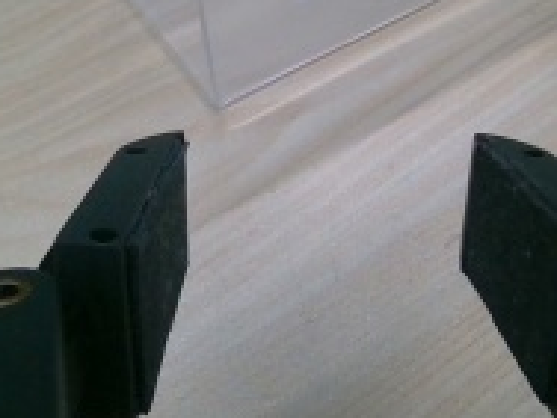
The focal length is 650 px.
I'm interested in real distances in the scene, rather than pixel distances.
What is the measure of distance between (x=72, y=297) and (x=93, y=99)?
0.122 m

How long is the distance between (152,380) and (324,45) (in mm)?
129

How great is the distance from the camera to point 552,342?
81 mm

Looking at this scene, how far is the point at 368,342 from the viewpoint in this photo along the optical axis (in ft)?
0.480

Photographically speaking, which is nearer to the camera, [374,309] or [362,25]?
[374,309]

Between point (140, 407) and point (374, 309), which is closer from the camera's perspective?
point (140, 407)

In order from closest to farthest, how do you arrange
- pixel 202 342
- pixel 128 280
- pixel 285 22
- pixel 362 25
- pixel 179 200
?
pixel 128 280 < pixel 179 200 < pixel 202 342 < pixel 285 22 < pixel 362 25

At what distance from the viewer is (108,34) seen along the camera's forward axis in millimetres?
203

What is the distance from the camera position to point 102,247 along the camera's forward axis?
2.96 inches

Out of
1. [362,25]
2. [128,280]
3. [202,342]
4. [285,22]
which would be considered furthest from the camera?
[362,25]

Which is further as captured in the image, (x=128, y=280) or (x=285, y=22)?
(x=285, y=22)

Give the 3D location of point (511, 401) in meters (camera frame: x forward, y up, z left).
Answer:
(0.137, -0.041, -0.050)

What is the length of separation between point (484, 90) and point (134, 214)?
0.135 metres

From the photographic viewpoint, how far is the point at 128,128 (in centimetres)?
18.2

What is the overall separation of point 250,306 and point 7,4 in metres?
0.137

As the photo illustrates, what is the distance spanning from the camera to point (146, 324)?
0.268 feet

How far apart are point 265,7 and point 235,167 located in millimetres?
42

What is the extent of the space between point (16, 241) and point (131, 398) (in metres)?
0.095

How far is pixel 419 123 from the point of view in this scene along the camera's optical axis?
18.0cm

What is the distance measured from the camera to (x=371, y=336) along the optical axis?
0.147 metres

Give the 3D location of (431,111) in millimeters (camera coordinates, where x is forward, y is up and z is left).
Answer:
(182, 28, -44)

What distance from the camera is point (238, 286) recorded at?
0.155m

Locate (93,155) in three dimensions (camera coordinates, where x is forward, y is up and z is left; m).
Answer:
(0.178, 0.015, 0.051)
